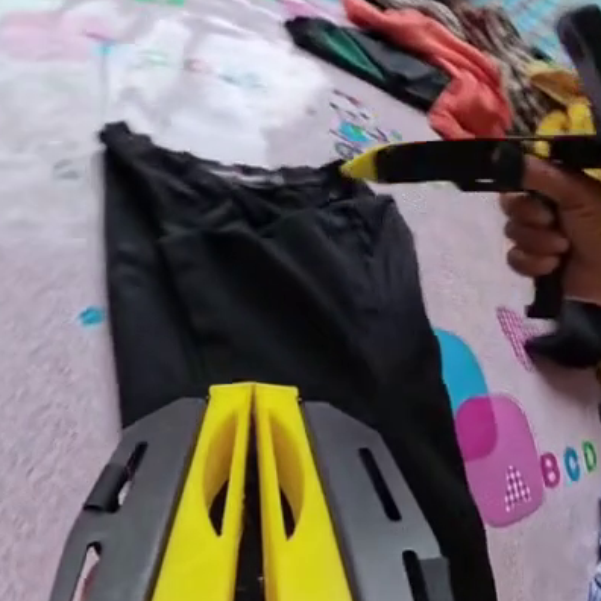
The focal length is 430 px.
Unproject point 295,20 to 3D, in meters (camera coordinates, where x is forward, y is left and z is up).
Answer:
(0.694, -0.007, 0.503)

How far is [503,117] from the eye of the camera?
2.447ft

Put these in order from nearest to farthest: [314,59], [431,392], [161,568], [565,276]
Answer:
[161,568] → [565,276] → [431,392] → [314,59]

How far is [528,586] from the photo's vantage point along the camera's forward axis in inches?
13.16

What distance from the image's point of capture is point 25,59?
1.201 ft

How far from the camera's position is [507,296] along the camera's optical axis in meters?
0.552

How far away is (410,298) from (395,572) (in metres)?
0.344

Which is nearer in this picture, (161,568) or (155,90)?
(161,568)

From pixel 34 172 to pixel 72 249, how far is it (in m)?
0.087

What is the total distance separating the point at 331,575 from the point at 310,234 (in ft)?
1.040

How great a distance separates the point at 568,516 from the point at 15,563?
0.556m

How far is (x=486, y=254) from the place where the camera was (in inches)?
22.80

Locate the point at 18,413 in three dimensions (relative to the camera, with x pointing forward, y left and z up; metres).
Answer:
(0.207, 0.164, -0.060)

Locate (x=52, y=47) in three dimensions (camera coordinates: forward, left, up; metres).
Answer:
(0.394, 0.260, 0.303)

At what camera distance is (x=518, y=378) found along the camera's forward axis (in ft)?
1.561

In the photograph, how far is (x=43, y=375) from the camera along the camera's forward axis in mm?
226

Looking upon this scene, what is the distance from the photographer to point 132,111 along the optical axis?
38.9 cm

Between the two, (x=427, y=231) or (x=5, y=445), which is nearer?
(x=5, y=445)

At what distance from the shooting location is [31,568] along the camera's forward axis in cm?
16.6

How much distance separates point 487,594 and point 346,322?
10.22 inches

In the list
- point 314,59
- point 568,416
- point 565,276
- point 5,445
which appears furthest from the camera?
point 314,59

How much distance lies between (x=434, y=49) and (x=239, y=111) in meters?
0.574

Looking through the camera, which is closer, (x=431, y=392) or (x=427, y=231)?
(x=431, y=392)
